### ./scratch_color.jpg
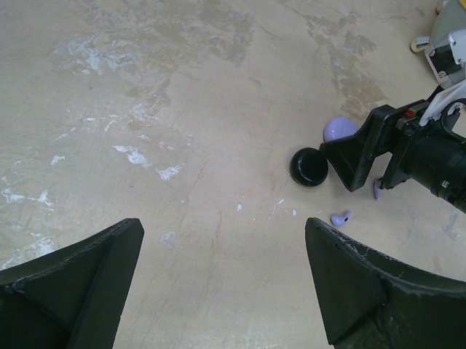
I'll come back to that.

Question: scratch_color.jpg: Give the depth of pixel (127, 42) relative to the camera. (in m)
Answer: 0.317 meters

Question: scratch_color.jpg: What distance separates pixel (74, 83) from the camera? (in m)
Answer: 0.291 meters

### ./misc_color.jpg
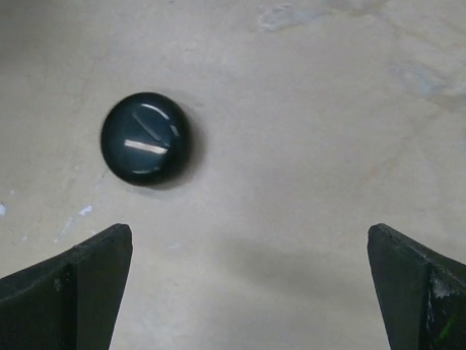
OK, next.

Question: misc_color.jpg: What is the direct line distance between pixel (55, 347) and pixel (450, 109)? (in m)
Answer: 0.195 meters

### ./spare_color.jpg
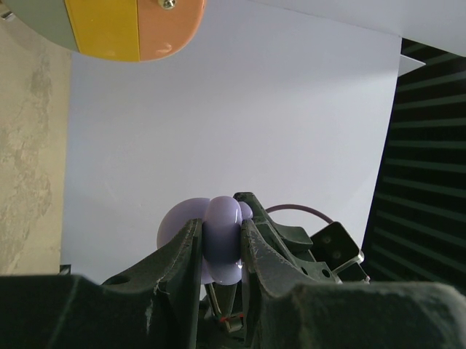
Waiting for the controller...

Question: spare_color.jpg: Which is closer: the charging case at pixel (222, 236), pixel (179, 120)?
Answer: The charging case at pixel (222, 236)

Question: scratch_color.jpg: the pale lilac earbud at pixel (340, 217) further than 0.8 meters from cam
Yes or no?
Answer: No

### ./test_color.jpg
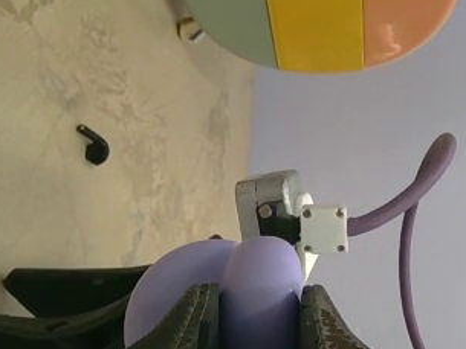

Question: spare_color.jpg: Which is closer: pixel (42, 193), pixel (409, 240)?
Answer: Pixel (42, 193)

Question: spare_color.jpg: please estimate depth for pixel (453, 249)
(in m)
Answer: 1.917 meters

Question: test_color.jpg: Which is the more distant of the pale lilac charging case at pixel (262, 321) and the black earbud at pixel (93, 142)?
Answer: The black earbud

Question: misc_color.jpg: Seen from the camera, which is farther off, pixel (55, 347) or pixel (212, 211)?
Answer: Pixel (212, 211)

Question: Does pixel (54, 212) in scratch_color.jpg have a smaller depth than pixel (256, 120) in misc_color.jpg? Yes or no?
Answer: No

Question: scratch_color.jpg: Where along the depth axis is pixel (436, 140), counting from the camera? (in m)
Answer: 0.262 meters

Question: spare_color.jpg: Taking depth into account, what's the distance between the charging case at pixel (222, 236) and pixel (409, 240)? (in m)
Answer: 2.523 meters

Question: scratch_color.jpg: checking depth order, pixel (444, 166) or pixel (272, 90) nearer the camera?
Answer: Pixel (444, 166)

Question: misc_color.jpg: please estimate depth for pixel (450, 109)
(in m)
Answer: 0.194 meters

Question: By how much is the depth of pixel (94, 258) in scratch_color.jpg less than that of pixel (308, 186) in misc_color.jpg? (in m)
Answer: 0.107 meters

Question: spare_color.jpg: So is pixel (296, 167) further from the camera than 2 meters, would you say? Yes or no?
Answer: No

